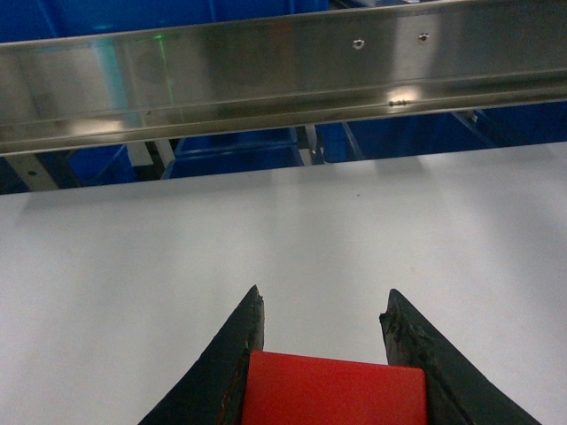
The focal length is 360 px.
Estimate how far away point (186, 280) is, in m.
0.350
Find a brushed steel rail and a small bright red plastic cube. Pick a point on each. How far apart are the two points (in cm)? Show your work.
Brushed steel rail: pixel (267, 75), depth ~ 31.6 cm
Small bright red plastic cube: pixel (335, 390), depth ~ 6.5 cm
Gap in the image plane ~ 16.4 cm
Depth gap = 31.6 - 6.5 = 25.1 cm
Distance = sqrt(gap in the image plane**2 + depth gap**2) = sqrt(16.4**2 + 25.1**2) = 30.0 cm
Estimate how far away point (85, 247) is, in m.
0.382
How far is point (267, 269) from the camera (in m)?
0.352
